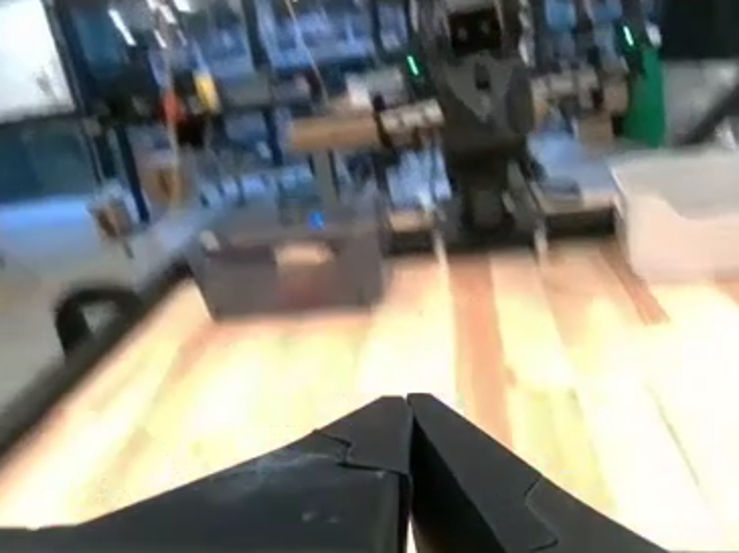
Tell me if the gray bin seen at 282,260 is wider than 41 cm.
no
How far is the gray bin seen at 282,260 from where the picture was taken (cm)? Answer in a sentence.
Along the camera's viewing axis, the gray bin seen at 282,260 is 62.5 cm out.
